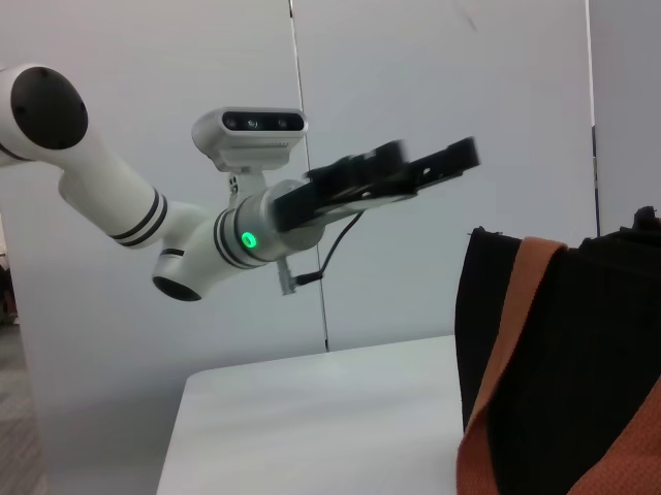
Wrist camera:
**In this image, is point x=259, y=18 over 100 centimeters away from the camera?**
No

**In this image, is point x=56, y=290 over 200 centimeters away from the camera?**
No

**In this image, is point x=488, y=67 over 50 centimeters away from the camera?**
Yes

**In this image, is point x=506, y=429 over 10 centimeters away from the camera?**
Yes

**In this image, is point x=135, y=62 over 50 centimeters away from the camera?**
Yes

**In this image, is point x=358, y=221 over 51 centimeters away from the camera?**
Yes

